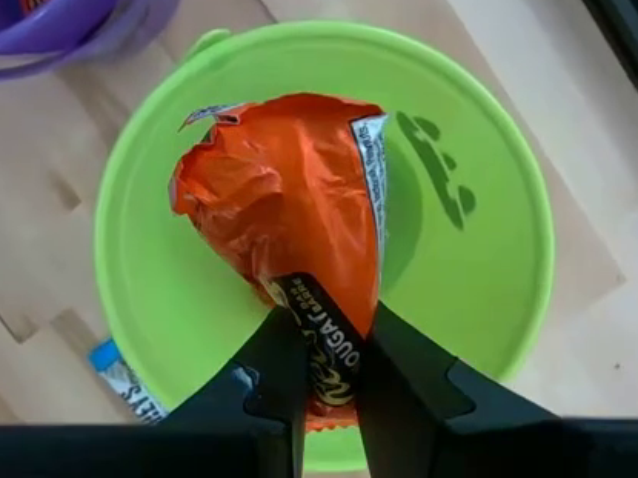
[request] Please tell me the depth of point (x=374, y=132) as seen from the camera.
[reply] 8 centimetres.
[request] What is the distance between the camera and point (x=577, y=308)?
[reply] 28 centimetres.
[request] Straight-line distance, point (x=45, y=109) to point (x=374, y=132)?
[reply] 25 centimetres.
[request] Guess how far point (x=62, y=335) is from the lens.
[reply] 29 centimetres.
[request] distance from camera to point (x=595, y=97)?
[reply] 26 centimetres.
